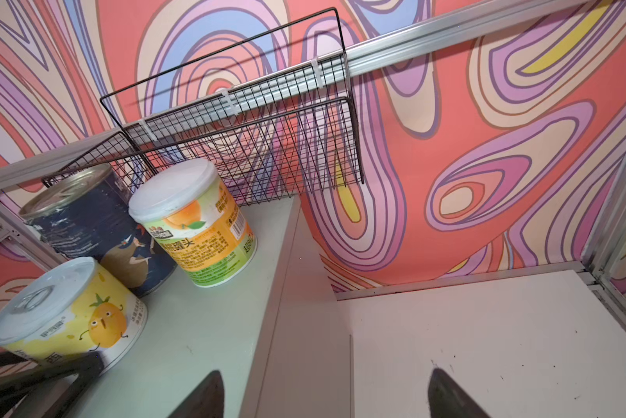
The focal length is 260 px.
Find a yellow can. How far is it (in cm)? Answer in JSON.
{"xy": [75, 312], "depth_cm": 19.3}
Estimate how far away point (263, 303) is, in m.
0.21
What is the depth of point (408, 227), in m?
0.55
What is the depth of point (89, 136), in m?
0.48
